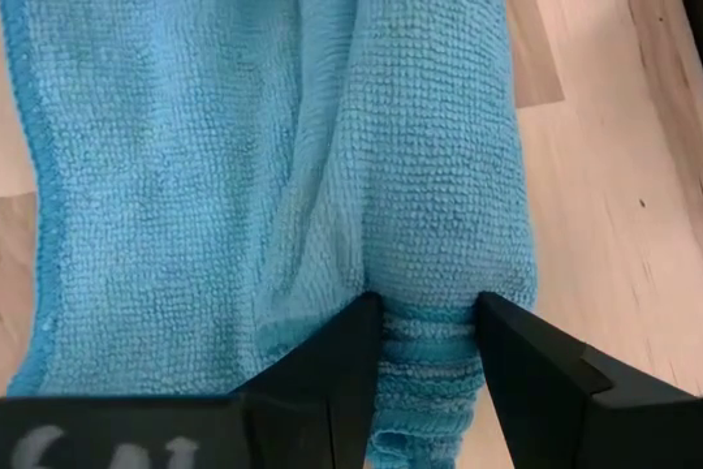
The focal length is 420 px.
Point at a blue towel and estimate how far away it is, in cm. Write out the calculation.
Pixel: (272, 137)
Edge pixels: (39, 234), (530, 234)
Size in the image = 530 − 39 = 491 px
Physical size ≈ 12.1 cm
Distance = focal length × physical size / size in the image = 420 × 12.1 / 491 = 10.4 cm
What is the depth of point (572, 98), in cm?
13.0
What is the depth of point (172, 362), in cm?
10.2
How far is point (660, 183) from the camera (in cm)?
13.2
